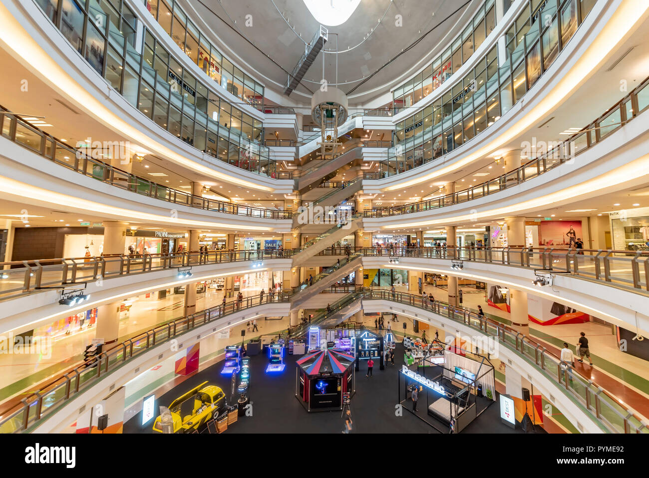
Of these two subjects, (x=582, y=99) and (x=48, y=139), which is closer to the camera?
(x=48, y=139)

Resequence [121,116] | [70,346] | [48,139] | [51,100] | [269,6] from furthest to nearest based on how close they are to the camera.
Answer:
[269,6]
[70,346]
[121,116]
[51,100]
[48,139]

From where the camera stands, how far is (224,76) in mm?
20875

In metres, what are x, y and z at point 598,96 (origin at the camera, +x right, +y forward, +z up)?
(9.00, 8.67, 4.67)

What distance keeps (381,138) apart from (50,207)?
24.5 m

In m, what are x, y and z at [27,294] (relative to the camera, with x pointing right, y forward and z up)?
(-6.97, 6.20, -1.31)

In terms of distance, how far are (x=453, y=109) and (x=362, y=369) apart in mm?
18621

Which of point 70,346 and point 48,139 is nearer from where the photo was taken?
point 48,139

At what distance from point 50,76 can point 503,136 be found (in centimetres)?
1670

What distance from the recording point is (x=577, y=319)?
1784 cm

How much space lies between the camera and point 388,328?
20375 millimetres

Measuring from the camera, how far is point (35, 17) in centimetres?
585

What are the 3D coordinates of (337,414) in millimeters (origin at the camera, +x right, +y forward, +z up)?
(633, 12656, -8388)

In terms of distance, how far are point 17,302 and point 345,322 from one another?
1864 cm

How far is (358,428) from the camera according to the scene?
11500 millimetres

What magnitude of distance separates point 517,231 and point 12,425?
17.8 metres

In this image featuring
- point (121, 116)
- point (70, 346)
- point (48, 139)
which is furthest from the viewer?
point (70, 346)

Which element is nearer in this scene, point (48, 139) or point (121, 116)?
point (48, 139)

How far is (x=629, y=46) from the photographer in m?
6.59

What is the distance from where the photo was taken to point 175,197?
1341 centimetres

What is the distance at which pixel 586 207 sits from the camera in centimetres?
979

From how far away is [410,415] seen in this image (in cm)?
1245

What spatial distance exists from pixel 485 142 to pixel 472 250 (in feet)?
18.2
